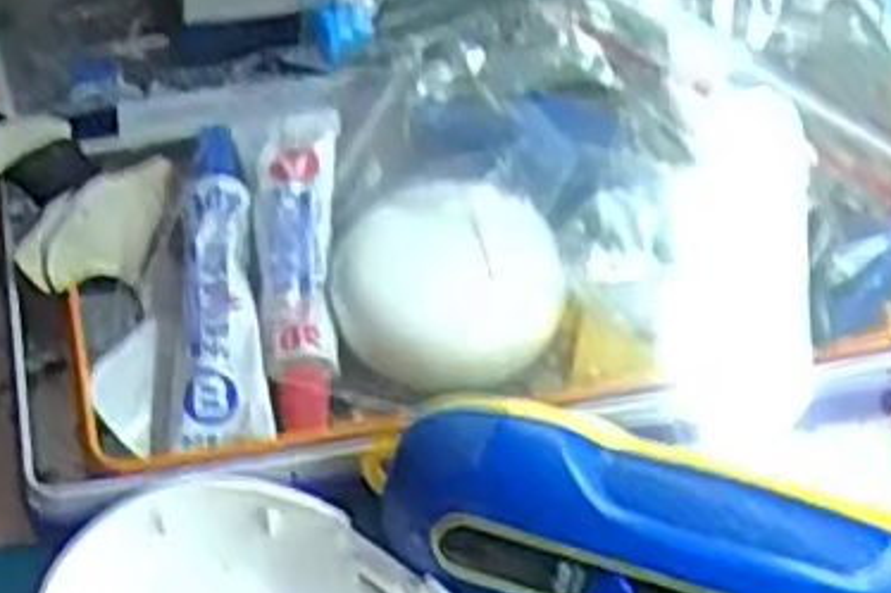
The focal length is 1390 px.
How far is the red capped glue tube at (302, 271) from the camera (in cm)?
29.6
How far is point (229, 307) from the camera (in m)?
0.287
